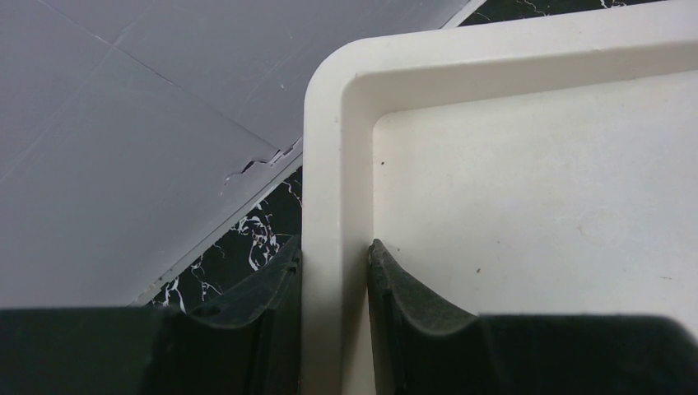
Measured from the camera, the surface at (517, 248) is 13 cm away.
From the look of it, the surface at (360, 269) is 13 cm from the camera.
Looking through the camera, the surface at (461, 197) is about 14 cm away.
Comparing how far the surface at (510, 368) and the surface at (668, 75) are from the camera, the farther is the surface at (668, 75).
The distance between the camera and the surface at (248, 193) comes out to 46 cm.
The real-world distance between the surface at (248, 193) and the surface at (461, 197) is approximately 36 cm.
